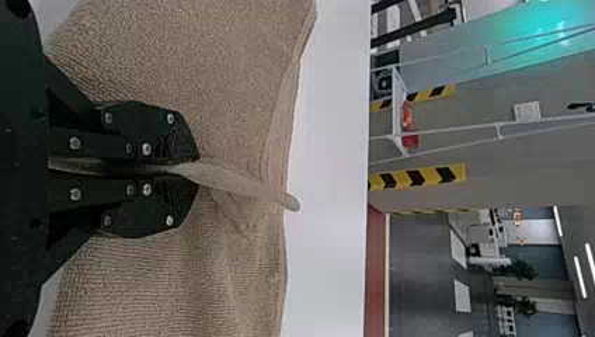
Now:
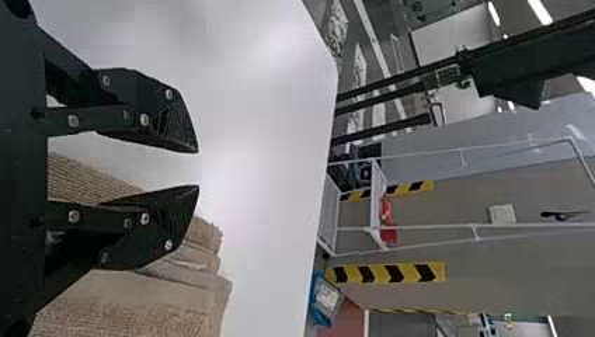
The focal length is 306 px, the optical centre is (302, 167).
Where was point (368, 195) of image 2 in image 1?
[387, 105]
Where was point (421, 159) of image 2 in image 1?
[442, 62]
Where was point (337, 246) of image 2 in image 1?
hidden
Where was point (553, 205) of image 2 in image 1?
[581, 97]
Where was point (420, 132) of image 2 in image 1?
[437, 34]
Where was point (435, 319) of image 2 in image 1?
[449, 221]
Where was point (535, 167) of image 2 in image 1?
[567, 59]
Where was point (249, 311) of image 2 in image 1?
[329, 181]
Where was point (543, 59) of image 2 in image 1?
out of view
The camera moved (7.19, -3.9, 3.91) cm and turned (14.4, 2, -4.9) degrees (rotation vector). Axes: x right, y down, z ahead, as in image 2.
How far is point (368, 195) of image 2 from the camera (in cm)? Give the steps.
In image 1: (387, 105)
Lens distortion: small
Corrected for the turn = (387, 105) rotated by (-14.4, -2, 4.9) degrees = (376, 190)
Parallax in x = 376 - 368 = 8 px, too small to triangulate
Depth by eye: about 237.2 cm
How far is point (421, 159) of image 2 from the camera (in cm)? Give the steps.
In image 1: (442, 62)
Lens distortion: small
Corrected for the turn = (442, 62) rotated by (-14.4, -2, 4.9) degrees = (428, 154)
Parallax in x = 428 - 421 = 7 px, too small to triangulate
Depth by eye: about 229.7 cm
